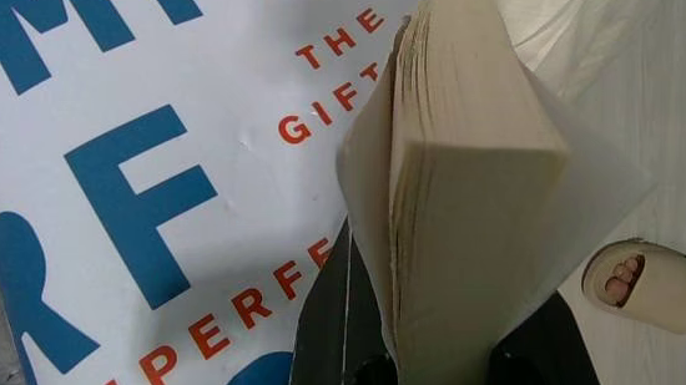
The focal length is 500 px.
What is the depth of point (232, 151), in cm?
11.6
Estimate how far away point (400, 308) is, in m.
0.06
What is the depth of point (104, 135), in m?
0.11
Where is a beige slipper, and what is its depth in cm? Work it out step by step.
Pixel: (665, 297)
Opposite edges: (649, 323), (672, 251)
Span in the image = √((672 − 649)² + (323 − 251)²) = 76 px
Actual span ≈ 10.3 cm
Depth = focal length × actual span ÷ span in the image = 500 × 10.3 ÷ 76 = 67.8 cm
